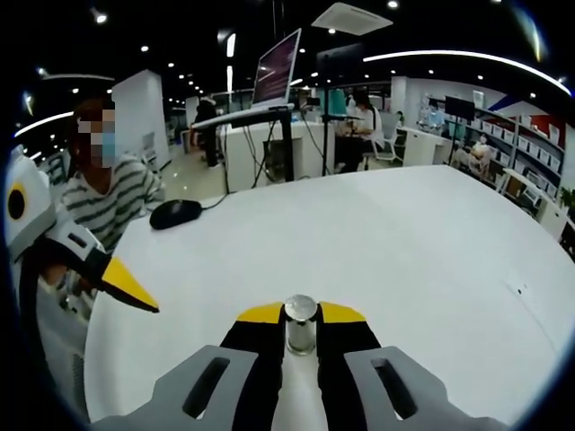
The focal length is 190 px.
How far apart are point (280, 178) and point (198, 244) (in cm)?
193.8

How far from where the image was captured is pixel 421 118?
399.0 centimetres

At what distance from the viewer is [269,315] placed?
0.295 feet

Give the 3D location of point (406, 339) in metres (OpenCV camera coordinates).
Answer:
(0.100, 0.109, 0.126)

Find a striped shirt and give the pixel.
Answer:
[104, 202]

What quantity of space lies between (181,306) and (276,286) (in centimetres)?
10.7

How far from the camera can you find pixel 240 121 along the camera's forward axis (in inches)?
16.79

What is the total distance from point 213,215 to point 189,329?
0.699 ft

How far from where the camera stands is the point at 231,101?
427.8 centimetres

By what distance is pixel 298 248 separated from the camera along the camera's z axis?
0.242 m

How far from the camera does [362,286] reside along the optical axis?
0.608 ft

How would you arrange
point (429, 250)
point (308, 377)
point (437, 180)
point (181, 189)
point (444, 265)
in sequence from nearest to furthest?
point (308, 377), point (444, 265), point (429, 250), point (437, 180), point (181, 189)

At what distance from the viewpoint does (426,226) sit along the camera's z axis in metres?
0.271

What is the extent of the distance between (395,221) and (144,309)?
0.338m

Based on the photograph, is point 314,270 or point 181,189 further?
point 181,189

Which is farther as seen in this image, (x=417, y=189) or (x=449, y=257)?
(x=417, y=189)

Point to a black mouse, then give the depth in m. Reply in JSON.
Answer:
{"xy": [176, 213], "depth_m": 0.290}

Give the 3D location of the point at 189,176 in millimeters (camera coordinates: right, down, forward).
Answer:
(-1857, -752, 2872)

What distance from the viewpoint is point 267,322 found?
3.17 inches
